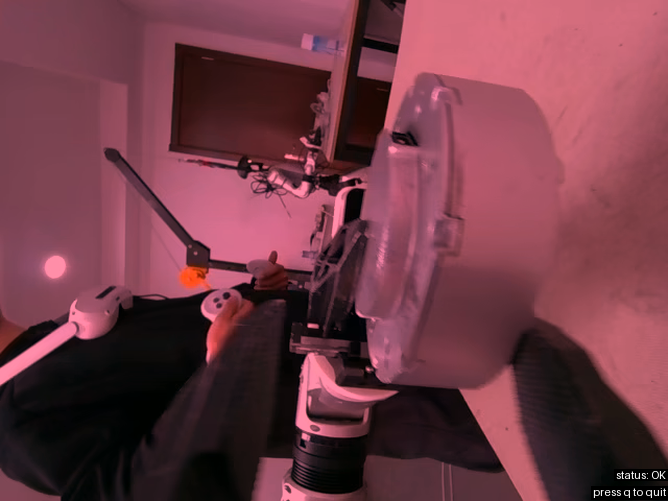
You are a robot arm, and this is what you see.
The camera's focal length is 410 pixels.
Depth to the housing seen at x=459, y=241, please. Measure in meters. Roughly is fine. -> 0.07 m
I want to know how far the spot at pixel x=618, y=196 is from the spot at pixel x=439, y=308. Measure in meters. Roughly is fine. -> 0.13 m
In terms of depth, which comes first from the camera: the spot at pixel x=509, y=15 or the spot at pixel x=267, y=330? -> the spot at pixel x=267, y=330
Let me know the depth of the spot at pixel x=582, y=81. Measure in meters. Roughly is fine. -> 0.19 m
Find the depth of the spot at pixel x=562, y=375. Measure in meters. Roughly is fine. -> 0.07 m
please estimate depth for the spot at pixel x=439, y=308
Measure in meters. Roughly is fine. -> 0.08 m
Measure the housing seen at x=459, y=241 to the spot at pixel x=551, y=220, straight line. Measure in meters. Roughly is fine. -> 0.02 m
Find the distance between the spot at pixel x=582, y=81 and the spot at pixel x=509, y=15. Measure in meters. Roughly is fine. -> 0.10 m
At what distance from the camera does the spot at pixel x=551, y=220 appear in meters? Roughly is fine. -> 0.07 m
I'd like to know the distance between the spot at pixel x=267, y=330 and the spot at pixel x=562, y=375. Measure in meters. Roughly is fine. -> 0.06 m
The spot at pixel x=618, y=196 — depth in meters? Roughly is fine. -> 0.16 m
